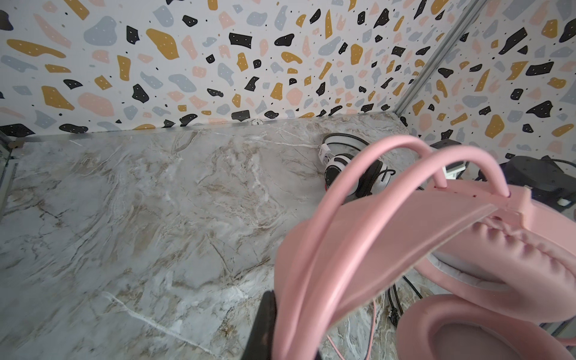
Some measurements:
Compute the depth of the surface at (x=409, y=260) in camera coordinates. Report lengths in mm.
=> 73 mm
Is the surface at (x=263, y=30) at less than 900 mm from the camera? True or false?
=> true
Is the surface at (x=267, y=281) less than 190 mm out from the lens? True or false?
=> false
